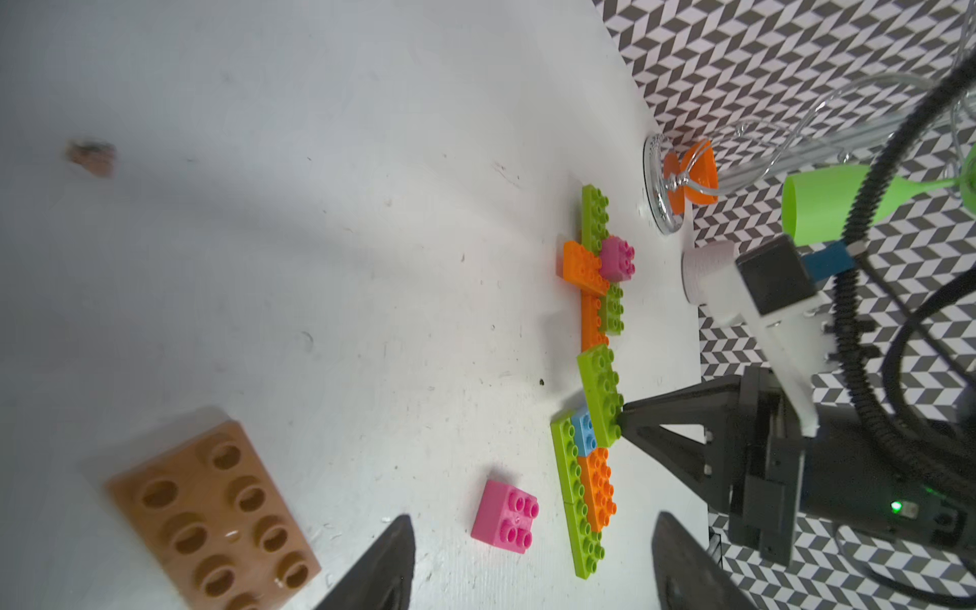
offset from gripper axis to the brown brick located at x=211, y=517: Left by 0.098 meters / down by 0.014 meters
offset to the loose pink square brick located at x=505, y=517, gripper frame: Left by 0.005 meters / down by 0.104 meters / forward by 0.073 meters
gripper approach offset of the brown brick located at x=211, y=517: 0.010 meters
